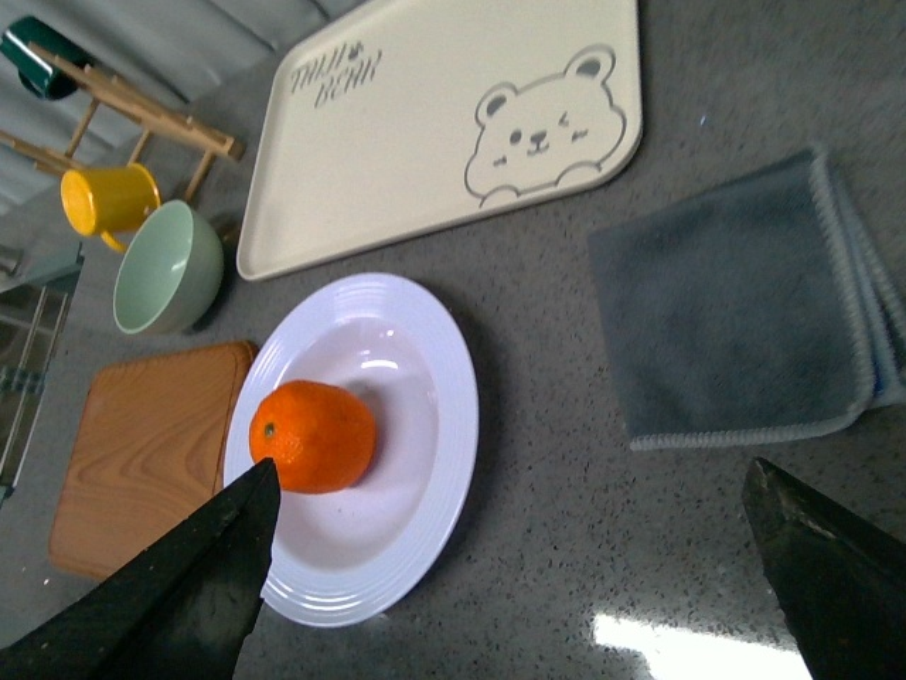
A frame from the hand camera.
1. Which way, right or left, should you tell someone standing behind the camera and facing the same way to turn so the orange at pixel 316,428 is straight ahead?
Left
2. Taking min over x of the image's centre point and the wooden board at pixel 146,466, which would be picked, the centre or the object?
The object
